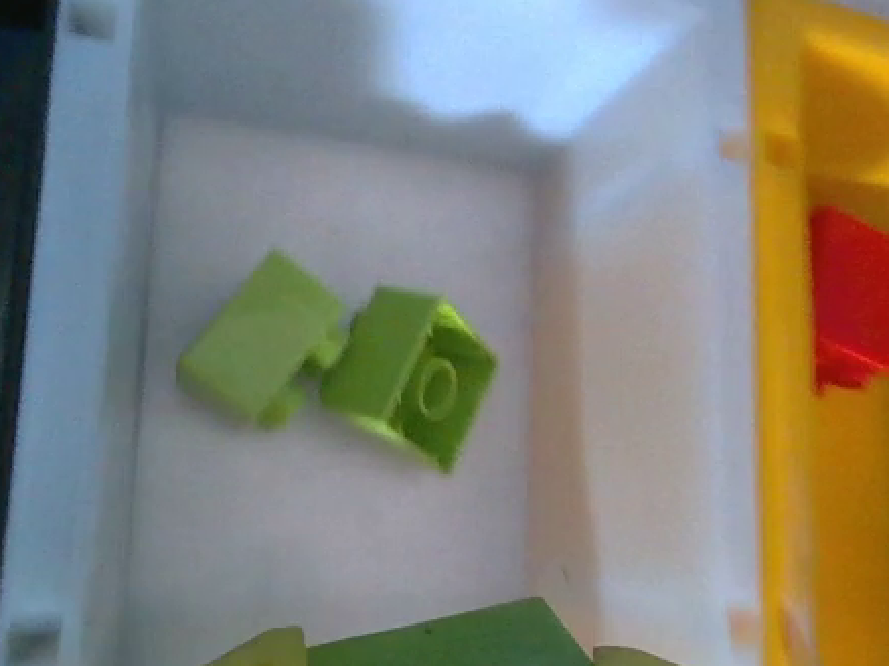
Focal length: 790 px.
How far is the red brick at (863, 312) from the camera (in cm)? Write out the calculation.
Real size ~ 4.5 cm
Opposite edges: (859, 219), (867, 383)
Apparent size = sqrt((867 - 859)**2 + (383 - 219)**2) = 164 px
Depth = focal length * real size / apparent size = 790 * 4.5 / 164 = 21.7 cm
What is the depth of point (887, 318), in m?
0.212
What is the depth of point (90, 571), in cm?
10.7
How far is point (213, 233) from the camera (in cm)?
19.2
